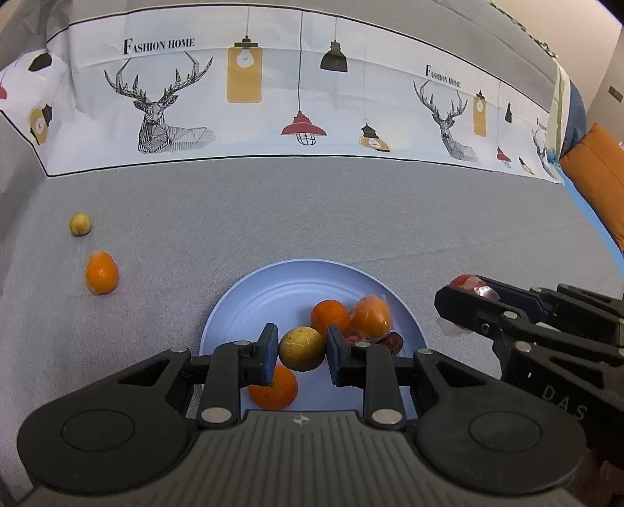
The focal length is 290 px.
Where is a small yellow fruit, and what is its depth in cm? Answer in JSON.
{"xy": [80, 224], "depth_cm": 25.1}
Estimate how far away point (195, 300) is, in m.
0.255
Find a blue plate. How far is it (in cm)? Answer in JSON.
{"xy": [272, 296], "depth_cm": 26.7}
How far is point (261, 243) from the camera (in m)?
0.313
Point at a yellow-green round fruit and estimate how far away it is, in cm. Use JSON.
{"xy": [301, 348], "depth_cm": 12.8}
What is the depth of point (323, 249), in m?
0.327
